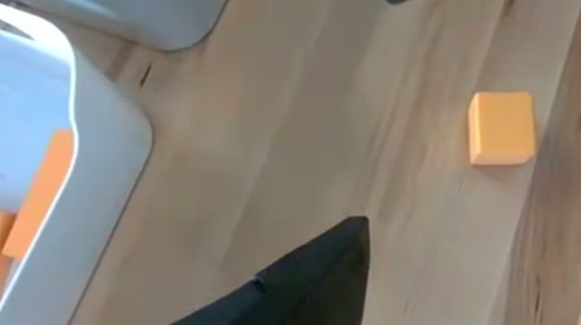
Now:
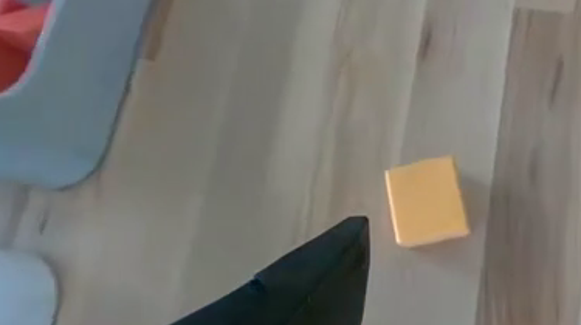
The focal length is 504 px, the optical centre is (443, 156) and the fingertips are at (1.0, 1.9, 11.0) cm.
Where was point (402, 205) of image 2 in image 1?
[485, 122]
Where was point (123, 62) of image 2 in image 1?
out of view
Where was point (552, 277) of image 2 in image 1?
out of view
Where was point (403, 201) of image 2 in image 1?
[486, 120]
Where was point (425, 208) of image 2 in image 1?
[502, 129]
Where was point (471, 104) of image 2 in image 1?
[540, 59]
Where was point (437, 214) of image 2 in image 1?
[511, 136]
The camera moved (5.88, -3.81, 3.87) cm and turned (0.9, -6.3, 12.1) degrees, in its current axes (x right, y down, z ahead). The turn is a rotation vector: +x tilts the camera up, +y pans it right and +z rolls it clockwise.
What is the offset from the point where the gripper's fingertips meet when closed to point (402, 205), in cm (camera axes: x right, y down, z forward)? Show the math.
Same point in image 1: (485, 122)
Lens distortion: small
Corrected for the turn = (485, 122) rotated by (-0.9, 6.3, -12.1) degrees = (534, 115)
Parallax in x = 534 - 402 = 132 px
Pixels from centre = 534 - 443 = 91 px
Depth = (focal length × move right - pixels from centre × move ahead) / parallax = (504 × 5.88 - 91 × 3.87) / 132 = (2963.52 - 352.17) / 132 = 2611.35 / 132 = 19.8 cm
Right of the camera = (x - centre x) × depth / focal length = (402 - 443) × 19.8 / 504 = -1.6 cm
Down from the camera = (y - centre y) × depth / focal length = (205 - 156) × 19.8 / 504 = 1.9 cm
From the fingertips = (right, down, depth) - fingertips = (-1.6, 1.9, 19.8) - (1.0, 1.9, 11.0) = (-2.6, 0.0, 8.8) cm
Between the fingers? no
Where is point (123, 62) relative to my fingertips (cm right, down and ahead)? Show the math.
Same point in image 1: out of view, so can't triangulate
Depth ≈ 24.4 cm
Right of the camera ≈ -15.7 cm
Down from the camera ≈ -4.6 cm
From the fingertips = (right, down, depth) - fingertips = (-15.7, -4.6, 24.4) - (1.0, 1.9, 11.0) = (-16.7, -6.5, 13.4) cm
Between the fingers? no
